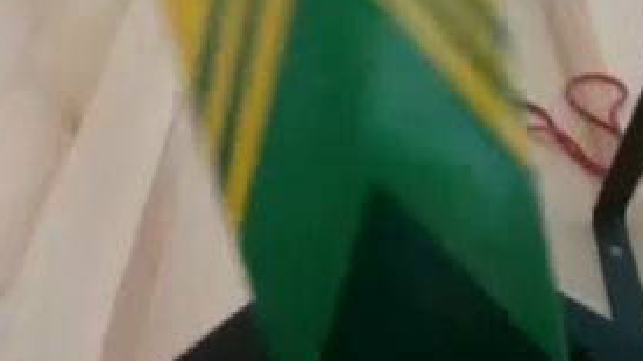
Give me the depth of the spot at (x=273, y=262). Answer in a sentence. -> The distance between the lens and the spot at (x=273, y=262) is 7 centimeters.
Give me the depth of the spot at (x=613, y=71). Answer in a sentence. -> The distance between the lens and the spot at (x=613, y=71) is 41 centimeters.
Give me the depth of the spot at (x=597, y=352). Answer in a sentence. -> The distance between the lens and the spot at (x=597, y=352) is 8 centimeters.
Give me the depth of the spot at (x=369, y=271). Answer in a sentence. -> The distance between the lens and the spot at (x=369, y=271) is 7 centimeters.
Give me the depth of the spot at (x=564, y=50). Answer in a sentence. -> The distance between the lens and the spot at (x=564, y=50) is 43 centimeters.
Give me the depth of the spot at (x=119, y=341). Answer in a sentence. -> The distance between the lens and the spot at (x=119, y=341) is 31 centimeters.
